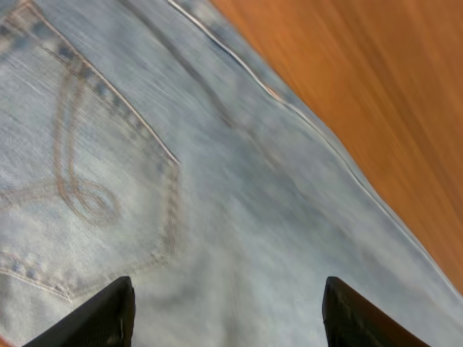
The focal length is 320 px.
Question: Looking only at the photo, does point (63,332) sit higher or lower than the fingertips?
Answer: lower

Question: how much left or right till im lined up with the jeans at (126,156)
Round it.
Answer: left 7 cm

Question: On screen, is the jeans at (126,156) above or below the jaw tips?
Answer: above

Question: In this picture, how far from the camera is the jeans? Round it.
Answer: 21 cm

